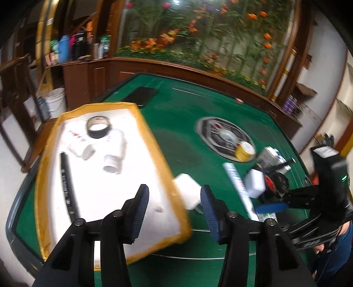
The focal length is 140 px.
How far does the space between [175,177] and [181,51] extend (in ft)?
4.430

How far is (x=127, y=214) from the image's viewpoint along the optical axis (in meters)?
0.076

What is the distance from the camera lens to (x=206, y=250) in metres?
0.156

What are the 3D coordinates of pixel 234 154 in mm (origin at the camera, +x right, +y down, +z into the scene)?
(154, 4, 324)

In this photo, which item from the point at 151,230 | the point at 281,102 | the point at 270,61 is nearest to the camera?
the point at 151,230

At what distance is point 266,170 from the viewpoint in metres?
0.277

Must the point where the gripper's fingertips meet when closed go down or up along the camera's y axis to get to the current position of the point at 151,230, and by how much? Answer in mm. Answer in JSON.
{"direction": "down", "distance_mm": 72}

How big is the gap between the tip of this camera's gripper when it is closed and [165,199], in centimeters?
7.8

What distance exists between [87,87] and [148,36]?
83.7 centimetres

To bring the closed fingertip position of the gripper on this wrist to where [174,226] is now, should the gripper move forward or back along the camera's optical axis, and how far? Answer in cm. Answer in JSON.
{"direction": "forward", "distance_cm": 4.2}

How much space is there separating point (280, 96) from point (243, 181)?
170.3 cm

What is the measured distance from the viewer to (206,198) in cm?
10.0

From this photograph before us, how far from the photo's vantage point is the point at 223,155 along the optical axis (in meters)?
0.309

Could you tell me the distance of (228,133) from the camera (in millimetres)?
387

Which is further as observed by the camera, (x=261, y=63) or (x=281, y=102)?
(x=281, y=102)

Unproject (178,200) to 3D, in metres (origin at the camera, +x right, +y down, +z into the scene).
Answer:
(0.005, 0.058, 0.156)

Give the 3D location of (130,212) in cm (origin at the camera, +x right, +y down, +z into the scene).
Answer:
(-2.9, 3.9, 7.8)

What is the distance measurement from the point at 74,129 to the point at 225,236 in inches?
12.61

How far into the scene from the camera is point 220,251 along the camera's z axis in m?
0.156

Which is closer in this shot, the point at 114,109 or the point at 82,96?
the point at 114,109

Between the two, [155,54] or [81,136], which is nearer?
[81,136]

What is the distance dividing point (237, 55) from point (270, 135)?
111.0cm

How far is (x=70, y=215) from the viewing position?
13.0 centimetres

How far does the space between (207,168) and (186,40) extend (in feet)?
4.357

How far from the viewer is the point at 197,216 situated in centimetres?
19.3

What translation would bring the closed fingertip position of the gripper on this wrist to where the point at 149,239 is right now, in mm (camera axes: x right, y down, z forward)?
(-33, 81, 20)

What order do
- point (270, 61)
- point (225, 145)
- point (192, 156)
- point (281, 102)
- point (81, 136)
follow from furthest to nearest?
point (281, 102)
point (270, 61)
point (225, 145)
point (192, 156)
point (81, 136)
